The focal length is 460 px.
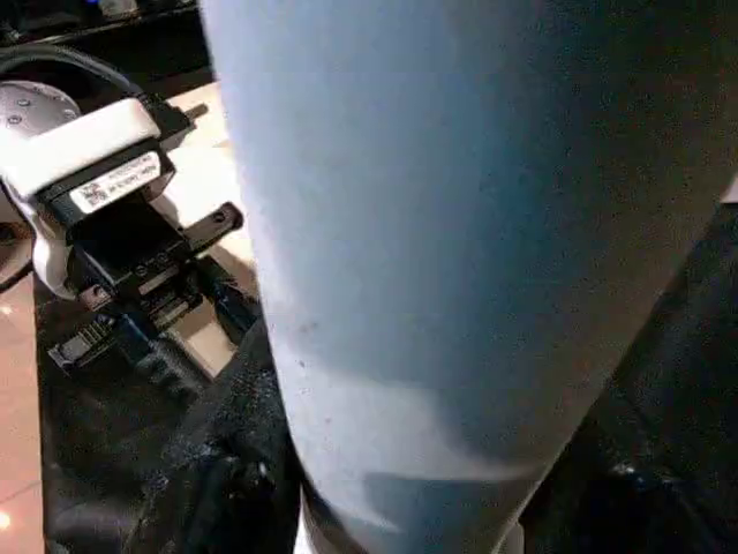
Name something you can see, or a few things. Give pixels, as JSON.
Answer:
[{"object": "small white label", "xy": [114, 180]}]

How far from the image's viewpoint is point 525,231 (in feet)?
0.133

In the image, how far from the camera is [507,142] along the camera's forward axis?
3.6 centimetres

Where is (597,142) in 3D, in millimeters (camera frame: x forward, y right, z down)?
(36, 18, -11)

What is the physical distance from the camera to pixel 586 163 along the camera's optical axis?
3.7cm

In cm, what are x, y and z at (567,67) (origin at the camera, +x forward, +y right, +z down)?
(3.3, 1.5, -1.6)

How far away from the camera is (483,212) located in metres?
0.040

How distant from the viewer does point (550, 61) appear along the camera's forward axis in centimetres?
3.3

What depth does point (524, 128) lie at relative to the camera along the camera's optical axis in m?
0.036

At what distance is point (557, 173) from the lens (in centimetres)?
3.7

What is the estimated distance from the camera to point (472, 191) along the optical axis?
0.039 meters
